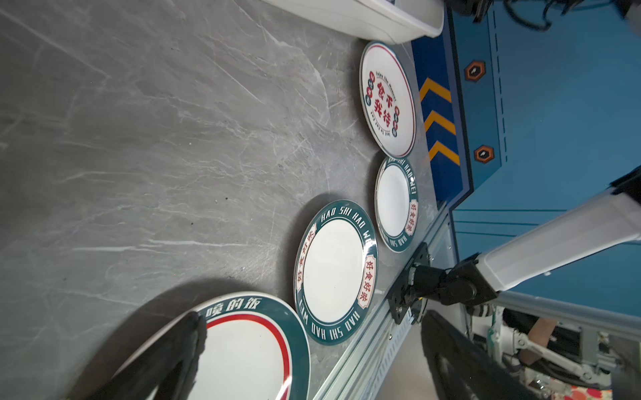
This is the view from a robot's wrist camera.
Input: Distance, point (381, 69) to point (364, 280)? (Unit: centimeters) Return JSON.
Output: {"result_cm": 36.3}
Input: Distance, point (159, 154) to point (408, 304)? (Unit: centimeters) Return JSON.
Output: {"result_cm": 48.5}
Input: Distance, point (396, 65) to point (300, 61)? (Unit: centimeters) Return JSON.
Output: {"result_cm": 25.6}
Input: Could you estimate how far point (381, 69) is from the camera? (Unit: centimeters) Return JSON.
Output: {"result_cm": 42.6}
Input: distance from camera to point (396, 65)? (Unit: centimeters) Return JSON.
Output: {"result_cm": 44.9}
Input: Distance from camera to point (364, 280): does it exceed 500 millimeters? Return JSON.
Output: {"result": false}
